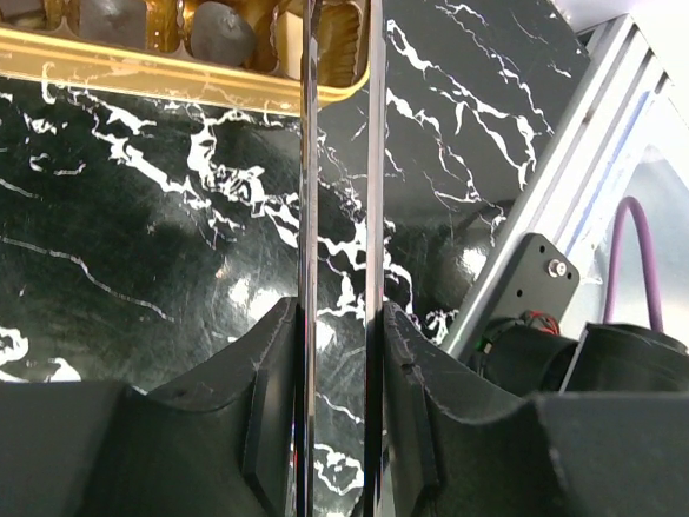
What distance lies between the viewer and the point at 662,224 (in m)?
0.439

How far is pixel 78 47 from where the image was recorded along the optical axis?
0.570 feet

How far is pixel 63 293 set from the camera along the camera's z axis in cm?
22.8

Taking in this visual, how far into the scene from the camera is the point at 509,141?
0.347 meters

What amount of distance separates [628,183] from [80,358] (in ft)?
1.461

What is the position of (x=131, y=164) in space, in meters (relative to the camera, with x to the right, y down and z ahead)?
(-0.110, -0.049, 0.236)

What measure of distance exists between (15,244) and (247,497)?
0.206 metres

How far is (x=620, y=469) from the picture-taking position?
3.0cm

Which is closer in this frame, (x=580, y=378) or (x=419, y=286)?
(x=580, y=378)

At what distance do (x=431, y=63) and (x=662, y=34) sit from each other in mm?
248

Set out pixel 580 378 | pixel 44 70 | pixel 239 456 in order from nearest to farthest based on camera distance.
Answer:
pixel 239 456
pixel 44 70
pixel 580 378

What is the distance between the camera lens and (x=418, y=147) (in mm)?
311

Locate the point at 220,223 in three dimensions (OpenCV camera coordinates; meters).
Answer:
(-0.069, -0.020, 0.258)

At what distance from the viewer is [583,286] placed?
1.287 feet

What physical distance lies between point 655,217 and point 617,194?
0.212 ft

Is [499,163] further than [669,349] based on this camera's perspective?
Yes

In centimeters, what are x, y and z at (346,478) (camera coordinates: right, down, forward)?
(0.2, 14.8, 30.9)

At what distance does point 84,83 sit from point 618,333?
299 mm

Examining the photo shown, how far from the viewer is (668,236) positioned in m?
0.444

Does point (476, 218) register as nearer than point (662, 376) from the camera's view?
No

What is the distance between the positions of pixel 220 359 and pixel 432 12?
29.6cm

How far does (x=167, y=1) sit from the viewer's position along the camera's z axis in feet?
0.721

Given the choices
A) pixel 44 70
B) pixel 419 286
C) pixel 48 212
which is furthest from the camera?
pixel 419 286
